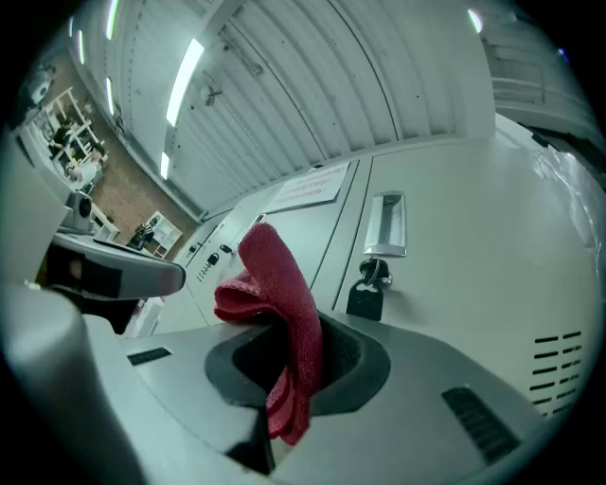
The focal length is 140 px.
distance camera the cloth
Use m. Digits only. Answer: 0.07
